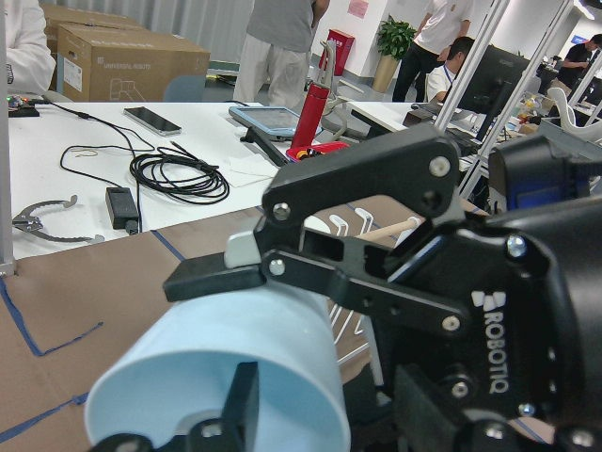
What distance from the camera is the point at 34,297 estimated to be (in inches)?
21.46

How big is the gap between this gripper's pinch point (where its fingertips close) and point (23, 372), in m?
0.444

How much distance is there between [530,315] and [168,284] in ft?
0.378

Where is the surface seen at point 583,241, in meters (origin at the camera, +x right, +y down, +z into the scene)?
(0.081, 0.004, 0.126)

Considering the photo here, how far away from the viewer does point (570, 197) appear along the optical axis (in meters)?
0.193

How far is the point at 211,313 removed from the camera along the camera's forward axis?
0.133 meters

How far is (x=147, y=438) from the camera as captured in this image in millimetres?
107

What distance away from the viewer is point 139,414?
0.138 meters

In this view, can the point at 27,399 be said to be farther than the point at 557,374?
Yes

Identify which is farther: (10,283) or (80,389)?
(10,283)

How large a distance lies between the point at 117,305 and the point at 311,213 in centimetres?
52.1

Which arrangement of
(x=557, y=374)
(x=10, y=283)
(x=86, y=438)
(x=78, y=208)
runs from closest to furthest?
(x=557, y=374) → (x=86, y=438) → (x=10, y=283) → (x=78, y=208)

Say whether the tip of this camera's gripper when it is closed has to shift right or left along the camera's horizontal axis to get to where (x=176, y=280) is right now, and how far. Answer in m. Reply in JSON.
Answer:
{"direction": "left", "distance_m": 0.055}

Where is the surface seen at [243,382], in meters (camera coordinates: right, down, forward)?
(-0.017, 0.043, 0.121)

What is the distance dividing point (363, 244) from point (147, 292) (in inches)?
20.44

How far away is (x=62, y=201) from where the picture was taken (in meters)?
0.821

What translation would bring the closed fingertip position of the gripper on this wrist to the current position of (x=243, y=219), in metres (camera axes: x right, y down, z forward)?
(-0.129, -0.073, 0.682)

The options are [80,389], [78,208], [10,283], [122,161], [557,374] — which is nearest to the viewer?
[557,374]

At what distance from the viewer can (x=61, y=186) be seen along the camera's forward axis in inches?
34.35

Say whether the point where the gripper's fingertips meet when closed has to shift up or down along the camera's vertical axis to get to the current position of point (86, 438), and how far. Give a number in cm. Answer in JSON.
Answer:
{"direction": "down", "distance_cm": 15.0}

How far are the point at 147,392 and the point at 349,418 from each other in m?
0.074

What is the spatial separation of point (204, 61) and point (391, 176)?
10.970ft

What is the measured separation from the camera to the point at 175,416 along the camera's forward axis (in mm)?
118

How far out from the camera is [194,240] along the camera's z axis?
0.743 meters

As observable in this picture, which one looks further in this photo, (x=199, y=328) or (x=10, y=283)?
(x=10, y=283)

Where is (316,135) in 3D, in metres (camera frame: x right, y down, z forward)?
(0.046, -0.327, 1.540)

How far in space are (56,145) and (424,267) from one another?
1064 mm
